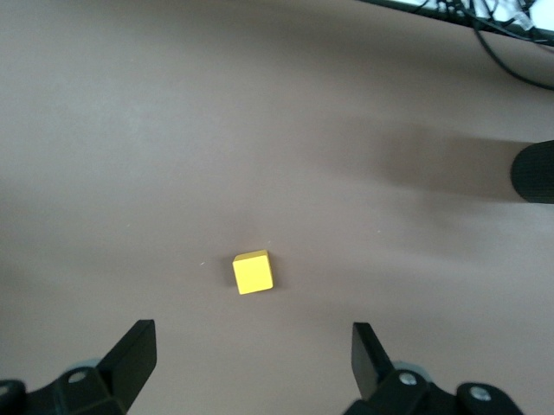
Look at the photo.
[request] What would you say the width of the block is?
[reply] About 53 mm
[request] camera to the block distance pls
[reply] About 480 mm
